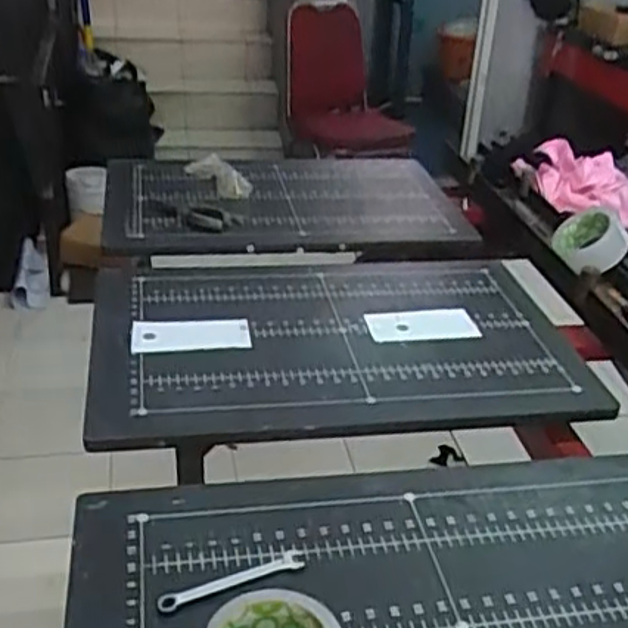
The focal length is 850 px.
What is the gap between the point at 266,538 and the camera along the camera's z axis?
75.9cm

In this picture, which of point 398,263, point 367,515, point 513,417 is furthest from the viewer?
point 398,263

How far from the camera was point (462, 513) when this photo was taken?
79.6cm

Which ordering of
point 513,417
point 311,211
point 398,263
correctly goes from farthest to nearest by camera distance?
1. point 311,211
2. point 398,263
3. point 513,417

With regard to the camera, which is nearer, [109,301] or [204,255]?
[109,301]

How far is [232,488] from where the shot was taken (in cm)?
82.5

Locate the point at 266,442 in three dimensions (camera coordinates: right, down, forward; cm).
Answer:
(-5.2, 13.9, 91.2)

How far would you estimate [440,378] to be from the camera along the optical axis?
1022 mm

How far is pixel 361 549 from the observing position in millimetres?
756

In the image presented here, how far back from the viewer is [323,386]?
0.996 metres

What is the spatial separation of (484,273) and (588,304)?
0.171 metres

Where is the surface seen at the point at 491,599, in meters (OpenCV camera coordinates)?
(0.151, 0.242, 0.705)

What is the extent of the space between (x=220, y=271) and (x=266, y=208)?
0.306m

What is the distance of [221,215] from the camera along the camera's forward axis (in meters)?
1.442

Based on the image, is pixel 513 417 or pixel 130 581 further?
pixel 513 417

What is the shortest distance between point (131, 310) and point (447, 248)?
570 millimetres

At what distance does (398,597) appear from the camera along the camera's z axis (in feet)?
2.289

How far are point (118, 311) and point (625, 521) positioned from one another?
68.0 cm

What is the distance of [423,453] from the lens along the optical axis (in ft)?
3.108

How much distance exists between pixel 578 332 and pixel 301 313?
0.395 meters

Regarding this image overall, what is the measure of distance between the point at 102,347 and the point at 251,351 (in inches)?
7.13

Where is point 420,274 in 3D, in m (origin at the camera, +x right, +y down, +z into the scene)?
(0.165, -0.060, 1.305)

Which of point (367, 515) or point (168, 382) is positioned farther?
point (168, 382)
